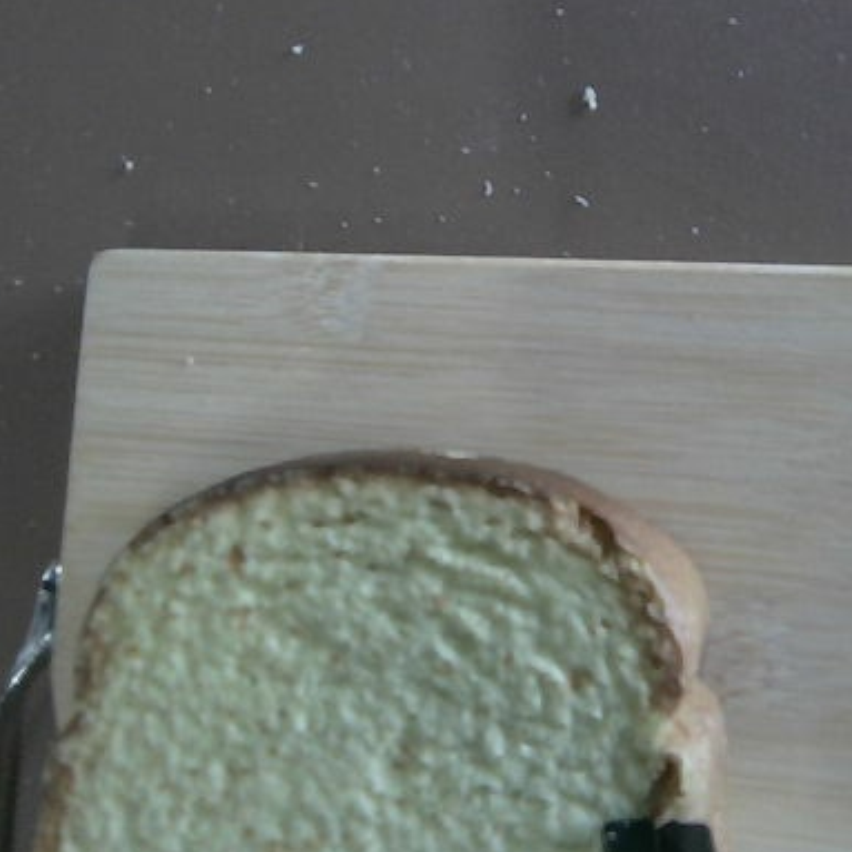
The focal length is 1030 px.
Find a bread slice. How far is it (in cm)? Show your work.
Position in the image: (361, 659)
Edge pixels: (78, 659), (697, 659)
Size in the image = 697 - 78 = 619 px
Real size ~ 10.0 cm
Depth = focal length * real size / size in the image = 1030 * 10.0 / 619 = 16.6 cm
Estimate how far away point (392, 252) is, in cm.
20.7
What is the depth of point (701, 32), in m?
0.199
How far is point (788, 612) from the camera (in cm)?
17.0
